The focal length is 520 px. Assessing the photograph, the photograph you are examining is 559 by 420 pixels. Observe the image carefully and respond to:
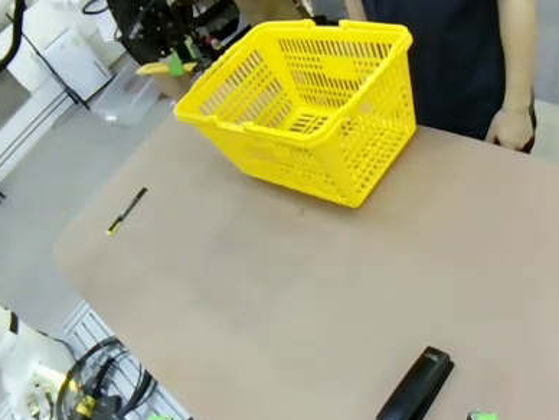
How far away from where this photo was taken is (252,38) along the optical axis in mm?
936

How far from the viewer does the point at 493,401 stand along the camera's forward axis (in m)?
0.523

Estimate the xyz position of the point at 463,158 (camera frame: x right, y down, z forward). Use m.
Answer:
(0.282, -0.085, 0.773)

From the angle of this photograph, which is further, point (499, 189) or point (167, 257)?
point (167, 257)

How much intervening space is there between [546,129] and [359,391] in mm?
1780

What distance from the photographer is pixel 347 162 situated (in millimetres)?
725

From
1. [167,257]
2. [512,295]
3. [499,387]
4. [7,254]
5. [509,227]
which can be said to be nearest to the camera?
[499,387]

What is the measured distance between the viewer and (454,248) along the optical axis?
2.221 ft

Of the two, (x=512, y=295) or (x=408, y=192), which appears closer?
(x=512, y=295)

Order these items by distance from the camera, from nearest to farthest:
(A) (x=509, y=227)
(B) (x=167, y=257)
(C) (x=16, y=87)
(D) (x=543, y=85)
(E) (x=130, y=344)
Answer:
1. (A) (x=509, y=227)
2. (E) (x=130, y=344)
3. (B) (x=167, y=257)
4. (D) (x=543, y=85)
5. (C) (x=16, y=87)

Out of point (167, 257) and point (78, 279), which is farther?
point (78, 279)

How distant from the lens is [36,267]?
9.813ft

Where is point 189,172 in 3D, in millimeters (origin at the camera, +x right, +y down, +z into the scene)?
(-190, -81, 1091)

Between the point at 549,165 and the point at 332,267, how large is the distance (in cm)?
35.7

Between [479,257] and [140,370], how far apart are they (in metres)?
0.681

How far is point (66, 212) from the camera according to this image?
3.210 metres

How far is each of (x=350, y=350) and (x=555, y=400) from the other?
0.268 m

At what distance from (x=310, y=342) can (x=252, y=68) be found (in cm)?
53.1

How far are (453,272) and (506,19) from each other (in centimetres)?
48.8

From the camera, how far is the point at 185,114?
2.789 feet

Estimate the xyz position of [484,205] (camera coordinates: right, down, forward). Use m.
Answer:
(0.289, -0.010, 0.700)

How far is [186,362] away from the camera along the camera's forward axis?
76.1 centimetres

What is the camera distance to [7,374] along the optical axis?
996 mm
